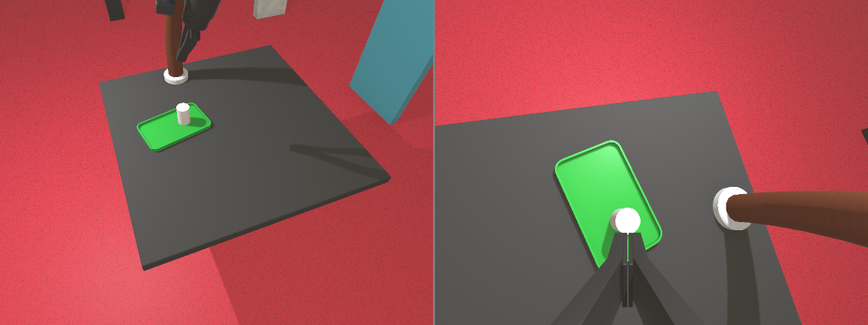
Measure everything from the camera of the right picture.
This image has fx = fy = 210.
The cylinder sideways from the fingers: how far? Report lengths in inches. Digits only. Count left as positive. 0.2
Along the direction of approach, how far does the cylinder lie ahead of the tips? Report lengths in inches. Digits only. 7.7
